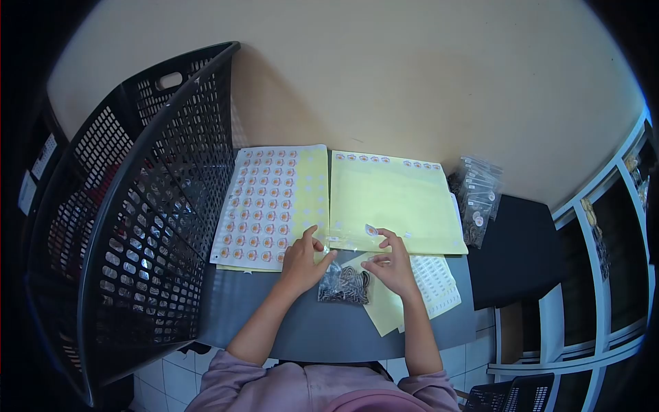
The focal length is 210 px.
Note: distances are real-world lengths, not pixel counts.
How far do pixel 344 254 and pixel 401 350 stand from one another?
226 millimetres

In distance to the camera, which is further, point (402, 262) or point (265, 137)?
point (265, 137)

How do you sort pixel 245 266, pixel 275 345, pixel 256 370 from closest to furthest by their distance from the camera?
pixel 256 370 → pixel 275 345 → pixel 245 266

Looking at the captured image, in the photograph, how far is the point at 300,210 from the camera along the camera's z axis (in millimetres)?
455

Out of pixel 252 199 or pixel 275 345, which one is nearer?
pixel 275 345

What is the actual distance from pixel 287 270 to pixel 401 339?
25.6cm

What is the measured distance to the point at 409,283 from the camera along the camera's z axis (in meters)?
0.319

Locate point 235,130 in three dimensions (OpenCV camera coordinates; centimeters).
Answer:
(-27.6, -22.6, 46.8)

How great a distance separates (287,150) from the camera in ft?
1.745

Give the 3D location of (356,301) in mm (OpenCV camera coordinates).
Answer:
(28, 155, 366)

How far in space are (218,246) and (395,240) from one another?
35.1 cm

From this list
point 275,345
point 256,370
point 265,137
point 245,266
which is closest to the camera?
point 256,370

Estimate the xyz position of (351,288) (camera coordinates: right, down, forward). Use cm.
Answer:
(1.9, 13.1, 37.1)

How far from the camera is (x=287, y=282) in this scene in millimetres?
319

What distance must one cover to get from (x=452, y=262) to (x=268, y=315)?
405 millimetres

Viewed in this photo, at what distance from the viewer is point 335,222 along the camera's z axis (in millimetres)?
450

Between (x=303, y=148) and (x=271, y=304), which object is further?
(x=303, y=148)

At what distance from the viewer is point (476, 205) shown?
530 millimetres

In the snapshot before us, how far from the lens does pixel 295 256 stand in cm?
35.3

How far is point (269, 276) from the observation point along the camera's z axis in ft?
1.279

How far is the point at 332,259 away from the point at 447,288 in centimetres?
26.7

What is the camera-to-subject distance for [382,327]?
35.7 cm

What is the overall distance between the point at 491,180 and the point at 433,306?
0.422m
